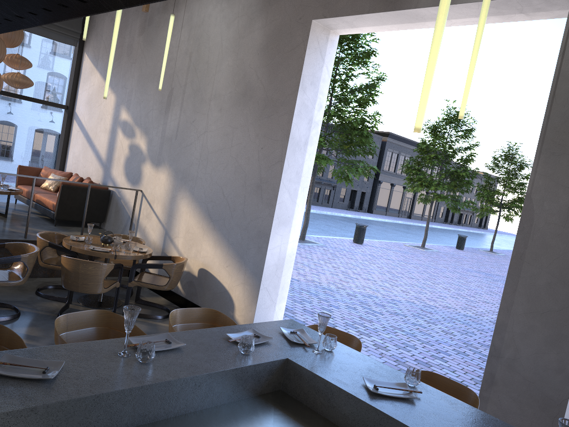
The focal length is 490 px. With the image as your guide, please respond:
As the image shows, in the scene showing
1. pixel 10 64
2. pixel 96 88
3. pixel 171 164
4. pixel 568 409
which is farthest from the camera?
pixel 96 88

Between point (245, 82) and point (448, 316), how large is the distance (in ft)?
20.6

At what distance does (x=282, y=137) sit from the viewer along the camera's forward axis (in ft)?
18.7

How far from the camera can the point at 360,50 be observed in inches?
589

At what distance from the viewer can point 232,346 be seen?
2.69m

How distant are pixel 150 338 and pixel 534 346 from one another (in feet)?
9.22

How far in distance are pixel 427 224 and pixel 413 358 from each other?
54.1 ft

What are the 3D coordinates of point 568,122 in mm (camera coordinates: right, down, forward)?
(2090, -673, 3630)

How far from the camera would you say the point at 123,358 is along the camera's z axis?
227 centimetres

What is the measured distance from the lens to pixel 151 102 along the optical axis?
7778 millimetres

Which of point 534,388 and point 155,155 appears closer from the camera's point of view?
point 534,388

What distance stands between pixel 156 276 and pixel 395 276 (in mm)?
8294

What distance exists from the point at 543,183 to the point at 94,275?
443 centimetres

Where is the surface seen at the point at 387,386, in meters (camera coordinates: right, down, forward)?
(0.53, 0.89, 2.53)

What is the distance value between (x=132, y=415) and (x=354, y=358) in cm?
133

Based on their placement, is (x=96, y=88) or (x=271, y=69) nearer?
(x=271, y=69)

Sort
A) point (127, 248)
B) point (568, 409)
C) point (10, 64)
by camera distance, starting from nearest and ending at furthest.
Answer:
1. point (568, 409)
2. point (127, 248)
3. point (10, 64)

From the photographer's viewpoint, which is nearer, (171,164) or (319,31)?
(319,31)

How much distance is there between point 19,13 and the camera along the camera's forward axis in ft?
3.49

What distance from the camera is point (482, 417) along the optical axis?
7.88 feet

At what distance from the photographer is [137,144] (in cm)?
798

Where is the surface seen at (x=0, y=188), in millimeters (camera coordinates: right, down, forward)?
(-4566, -397, 7917)

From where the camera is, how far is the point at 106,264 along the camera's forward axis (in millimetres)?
5393
